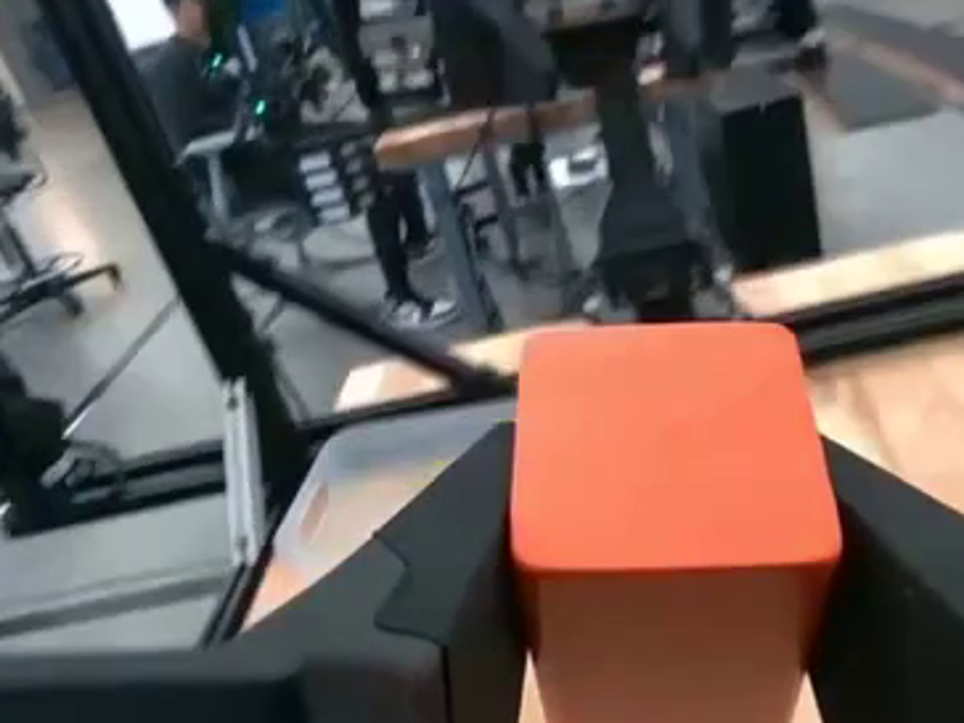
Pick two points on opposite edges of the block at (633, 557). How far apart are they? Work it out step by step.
Physical size ~ 2.8 cm
Opposite edges: (512, 557), (840, 557)
Size in the image = 840 - 512 = 328 px
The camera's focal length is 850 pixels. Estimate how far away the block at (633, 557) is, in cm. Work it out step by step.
Distance from the camera = focal length * physical size / size in the image = 850 * 2.8 / 328 = 7.3 cm
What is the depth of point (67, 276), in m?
3.771
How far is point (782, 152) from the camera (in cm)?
250.0
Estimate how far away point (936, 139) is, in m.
3.417
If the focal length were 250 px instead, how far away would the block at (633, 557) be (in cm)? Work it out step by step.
Distance from the camera = focal length * physical size / size in the image = 250 * 2.8 / 328 = 2.1 cm
